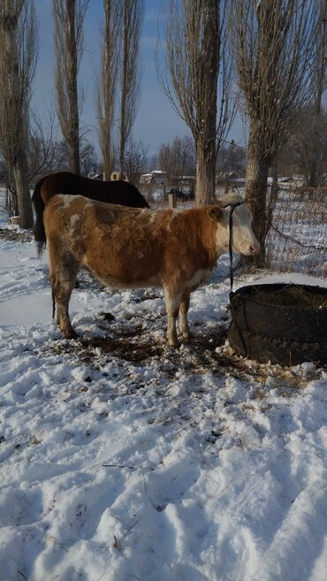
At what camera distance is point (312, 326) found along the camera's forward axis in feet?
10.8

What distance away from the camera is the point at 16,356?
12.1 ft

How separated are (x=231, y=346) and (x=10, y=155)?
425 inches

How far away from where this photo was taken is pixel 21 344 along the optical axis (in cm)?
392

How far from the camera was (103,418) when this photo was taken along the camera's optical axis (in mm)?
2764

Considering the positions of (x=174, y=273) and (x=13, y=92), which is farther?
(x=13, y=92)

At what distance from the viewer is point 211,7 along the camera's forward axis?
593 cm

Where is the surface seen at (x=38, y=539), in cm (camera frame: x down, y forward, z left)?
(116, 182, 58)

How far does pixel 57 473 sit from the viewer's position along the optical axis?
2.24 metres

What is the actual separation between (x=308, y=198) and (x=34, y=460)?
7.15 metres

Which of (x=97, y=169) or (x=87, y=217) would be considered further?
(x=97, y=169)

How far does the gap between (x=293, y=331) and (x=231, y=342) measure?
679 millimetres

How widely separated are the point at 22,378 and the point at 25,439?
787 millimetres

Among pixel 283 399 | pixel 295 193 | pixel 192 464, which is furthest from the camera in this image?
pixel 295 193

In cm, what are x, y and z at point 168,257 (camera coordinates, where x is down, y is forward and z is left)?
(-32, 379, -5)

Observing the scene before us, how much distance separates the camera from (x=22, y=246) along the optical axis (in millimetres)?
9562

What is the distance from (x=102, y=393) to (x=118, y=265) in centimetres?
132

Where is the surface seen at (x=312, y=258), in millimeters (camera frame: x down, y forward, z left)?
(-608, 7488, -2846)

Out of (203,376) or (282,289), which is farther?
(282,289)

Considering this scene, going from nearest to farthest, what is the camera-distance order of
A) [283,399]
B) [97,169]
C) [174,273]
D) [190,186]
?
[283,399] < [174,273] < [190,186] < [97,169]

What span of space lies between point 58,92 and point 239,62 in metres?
9.68

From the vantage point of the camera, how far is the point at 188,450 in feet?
7.92

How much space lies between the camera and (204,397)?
302 cm
